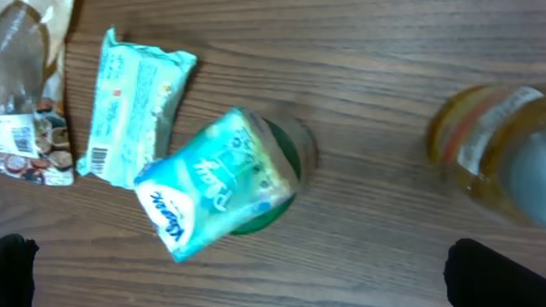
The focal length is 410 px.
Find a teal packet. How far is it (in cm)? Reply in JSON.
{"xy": [142, 78], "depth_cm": 30.8}
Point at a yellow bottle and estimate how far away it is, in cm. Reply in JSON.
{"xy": [528, 151], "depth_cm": 11.7}
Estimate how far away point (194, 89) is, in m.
0.327
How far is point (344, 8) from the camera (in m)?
0.288
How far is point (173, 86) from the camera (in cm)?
30.3
